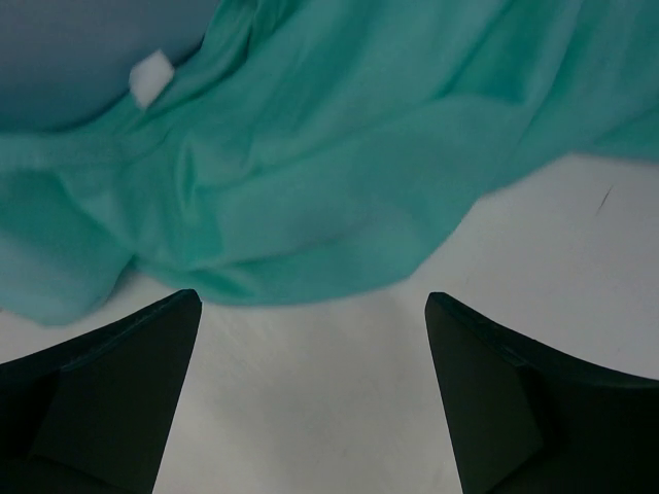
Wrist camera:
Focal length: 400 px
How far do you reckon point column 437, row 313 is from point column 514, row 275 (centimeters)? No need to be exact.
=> I get 13 cm.
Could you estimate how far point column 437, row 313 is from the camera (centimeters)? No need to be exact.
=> Maybe 13 cm.
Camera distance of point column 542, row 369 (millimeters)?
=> About 75 mm.
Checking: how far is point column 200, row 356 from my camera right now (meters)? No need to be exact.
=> Point column 200, row 356 sits about 0.26 m away.
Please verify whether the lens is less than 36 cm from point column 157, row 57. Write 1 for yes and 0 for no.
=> 1
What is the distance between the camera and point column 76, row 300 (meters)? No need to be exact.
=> About 0.23 m.
